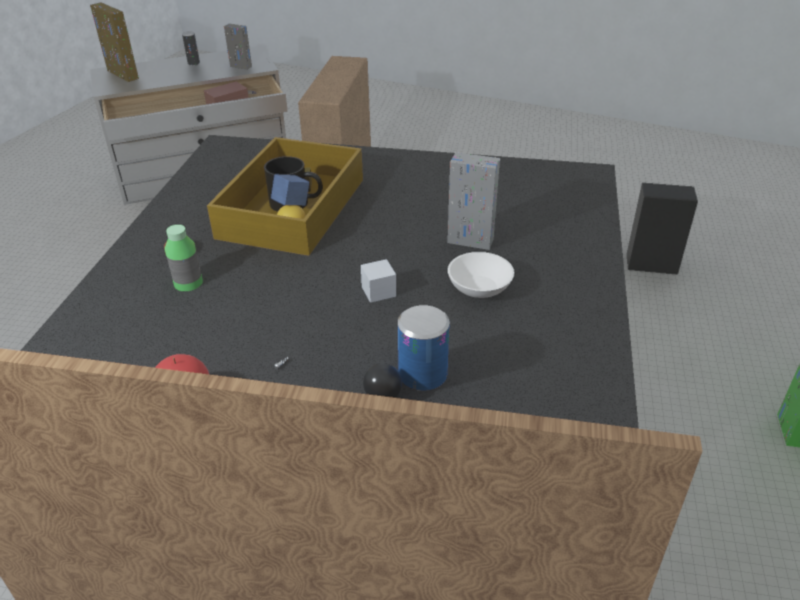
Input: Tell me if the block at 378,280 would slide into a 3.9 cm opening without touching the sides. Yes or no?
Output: no
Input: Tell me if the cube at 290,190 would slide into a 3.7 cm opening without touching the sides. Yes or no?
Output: no
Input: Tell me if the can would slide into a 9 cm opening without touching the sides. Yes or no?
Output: yes
